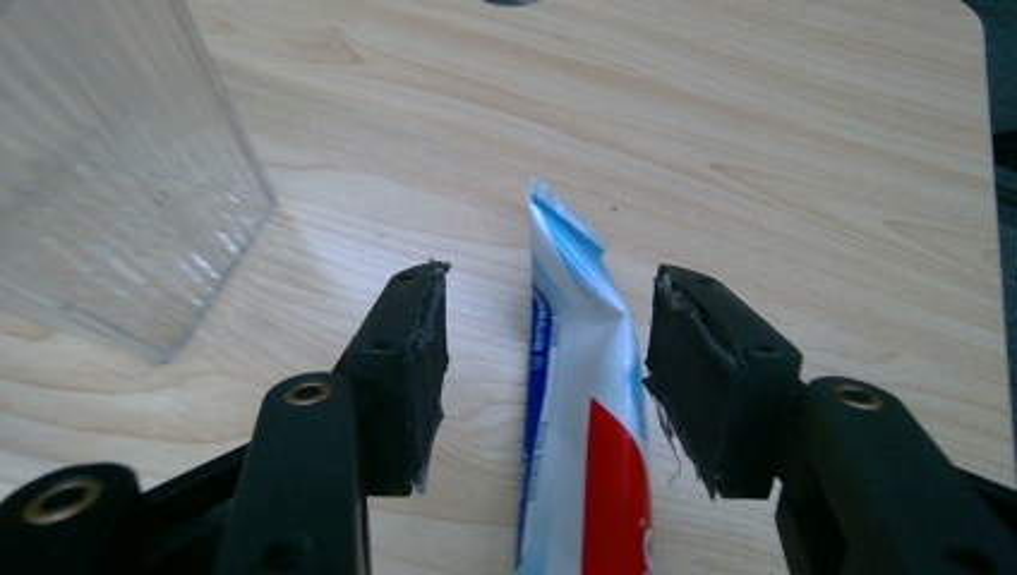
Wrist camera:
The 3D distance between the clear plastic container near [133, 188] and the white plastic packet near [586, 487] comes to 14.5 centimeters.
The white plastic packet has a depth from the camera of 13.5 centimeters.
